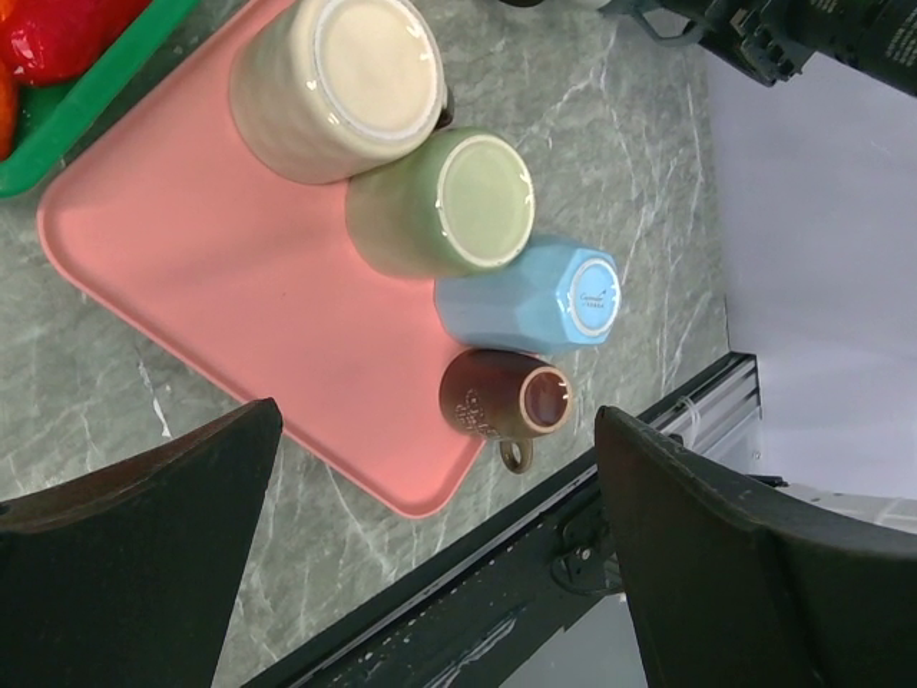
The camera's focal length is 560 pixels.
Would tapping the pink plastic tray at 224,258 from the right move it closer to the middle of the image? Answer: No
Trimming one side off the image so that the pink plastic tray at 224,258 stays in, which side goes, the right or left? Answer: Right
